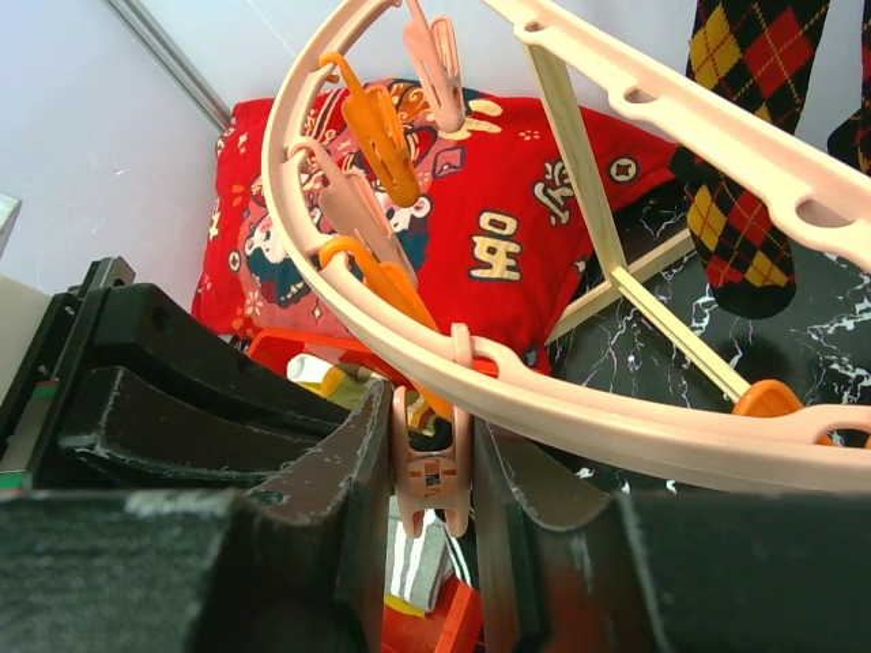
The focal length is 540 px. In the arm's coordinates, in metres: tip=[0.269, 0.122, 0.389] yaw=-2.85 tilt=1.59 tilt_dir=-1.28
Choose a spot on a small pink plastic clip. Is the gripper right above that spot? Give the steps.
Small pink plastic clip: at (351, 210)
Spot straight below the gripper: (434, 401)
Gap right in the image ~ -0.018 m
Gap up in the image ~ 0.066 m
Image right, in the arm's axes = (cos(yaw), sin(yaw)) = (cos(-2.85), sin(-2.85)) = (-0.958, -0.287)
Image up, in the arm's axes = (-sin(yaw), cos(yaw)) = (0.287, -0.958)
Move = gap right * image right + gap up * image up = -0.018 * (-0.958, -0.287) + 0.066 * (0.287, -0.958) = (0.036, -0.058) m
New position = tip + move = (0.269, 0.122) + (0.036, -0.058) = (0.305, 0.064) m
Distance to move = sqrt(0.036**2 + (-0.058)**2) = 0.068 m
Lined up (within 0.02 m)? 0.068 >= 0.02, so no
